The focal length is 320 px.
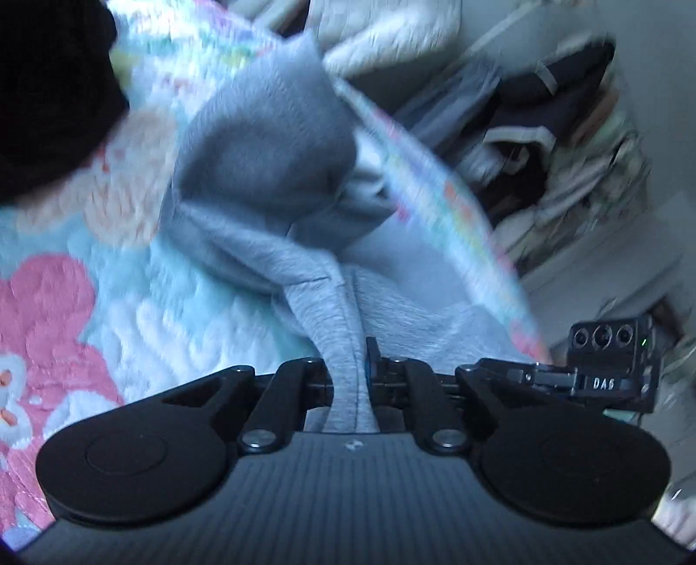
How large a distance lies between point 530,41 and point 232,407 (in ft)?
5.37

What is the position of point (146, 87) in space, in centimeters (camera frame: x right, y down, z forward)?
(-20.1, -17.9, 23.3)

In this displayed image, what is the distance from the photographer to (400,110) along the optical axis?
114.2 centimetres

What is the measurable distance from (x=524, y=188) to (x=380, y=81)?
3.199 ft

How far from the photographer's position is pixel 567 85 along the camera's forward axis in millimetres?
871

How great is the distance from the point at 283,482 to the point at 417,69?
4.362 ft

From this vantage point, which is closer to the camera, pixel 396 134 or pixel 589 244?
pixel 396 134

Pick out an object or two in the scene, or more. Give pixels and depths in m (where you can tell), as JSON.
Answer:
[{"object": "black garment", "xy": [48, 96]}, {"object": "floral quilt", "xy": [131, 296], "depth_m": 0.149}, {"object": "grey hooded sweatshirt", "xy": [279, 183]}]

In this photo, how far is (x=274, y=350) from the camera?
199 millimetres

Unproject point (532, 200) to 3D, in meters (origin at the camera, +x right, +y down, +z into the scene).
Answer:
(1.011, -0.390, 1.600)

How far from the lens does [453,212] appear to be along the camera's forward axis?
760 mm

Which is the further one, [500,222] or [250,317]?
[500,222]

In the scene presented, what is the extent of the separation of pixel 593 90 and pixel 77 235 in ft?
4.89

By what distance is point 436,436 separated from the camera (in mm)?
60

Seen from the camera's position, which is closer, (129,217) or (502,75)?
(129,217)

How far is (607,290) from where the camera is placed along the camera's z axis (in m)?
2.29

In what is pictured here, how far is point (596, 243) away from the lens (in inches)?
103.52

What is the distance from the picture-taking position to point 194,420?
63 mm
